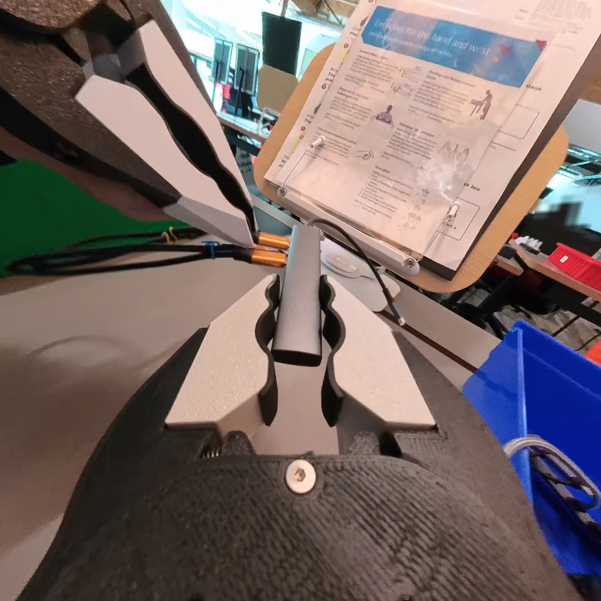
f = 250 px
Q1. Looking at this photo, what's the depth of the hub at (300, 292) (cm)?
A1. 13cm

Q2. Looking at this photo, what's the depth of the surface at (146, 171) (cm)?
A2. 10cm

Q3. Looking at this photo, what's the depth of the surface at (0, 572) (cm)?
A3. 11cm

